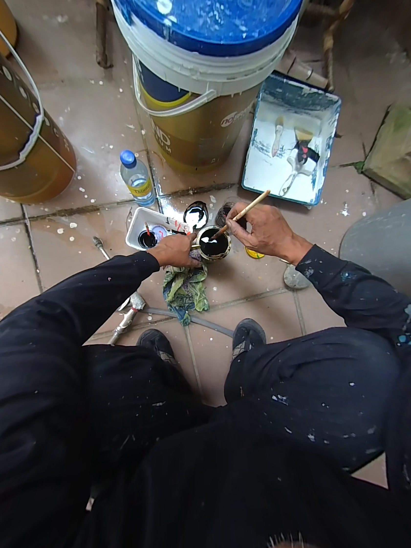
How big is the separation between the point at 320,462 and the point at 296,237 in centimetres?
36.3

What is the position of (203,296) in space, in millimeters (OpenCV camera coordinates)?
(-7, 75, 626)

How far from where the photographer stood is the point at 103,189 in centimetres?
60.4

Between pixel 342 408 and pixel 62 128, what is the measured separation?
954 millimetres

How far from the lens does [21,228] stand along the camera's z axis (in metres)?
0.576

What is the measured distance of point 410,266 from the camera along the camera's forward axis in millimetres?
466

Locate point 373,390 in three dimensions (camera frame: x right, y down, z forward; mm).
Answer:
(211, 145, 235)

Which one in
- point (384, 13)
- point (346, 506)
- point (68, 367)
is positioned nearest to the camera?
point (68, 367)

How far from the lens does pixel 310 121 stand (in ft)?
2.266

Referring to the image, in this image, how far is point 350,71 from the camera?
0.720 metres

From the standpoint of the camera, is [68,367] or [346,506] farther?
[346,506]

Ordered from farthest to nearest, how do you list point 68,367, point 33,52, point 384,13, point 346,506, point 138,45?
point 384,13
point 33,52
point 138,45
point 346,506
point 68,367

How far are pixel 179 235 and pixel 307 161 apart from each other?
1.667 ft

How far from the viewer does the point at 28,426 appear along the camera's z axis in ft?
0.489

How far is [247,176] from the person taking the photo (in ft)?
2.056

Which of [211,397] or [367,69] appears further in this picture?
[367,69]

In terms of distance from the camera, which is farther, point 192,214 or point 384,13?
point 384,13

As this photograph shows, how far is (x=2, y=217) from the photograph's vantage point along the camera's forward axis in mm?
573

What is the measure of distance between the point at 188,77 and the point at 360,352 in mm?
493

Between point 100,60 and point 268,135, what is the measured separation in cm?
56.4

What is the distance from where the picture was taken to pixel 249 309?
65.9 centimetres

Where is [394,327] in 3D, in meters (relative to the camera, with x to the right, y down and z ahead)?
(0.270, 0.077, 0.269)

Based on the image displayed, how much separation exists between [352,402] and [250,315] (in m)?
0.412
